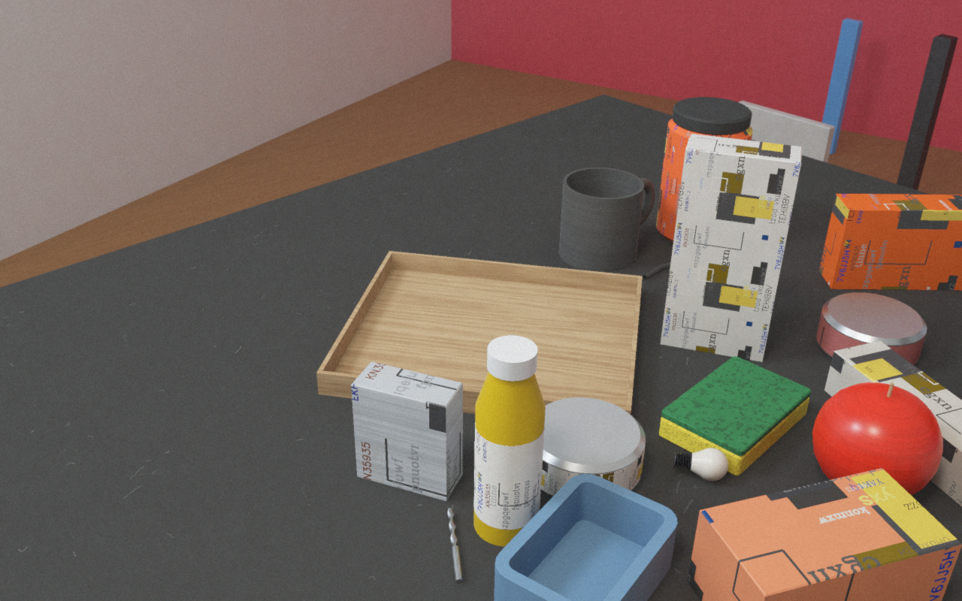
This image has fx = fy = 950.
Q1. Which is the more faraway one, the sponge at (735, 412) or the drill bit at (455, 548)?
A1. the sponge

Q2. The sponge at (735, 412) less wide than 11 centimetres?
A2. yes

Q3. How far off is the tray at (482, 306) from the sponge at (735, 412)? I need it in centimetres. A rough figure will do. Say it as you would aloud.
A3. twenty-seven centimetres

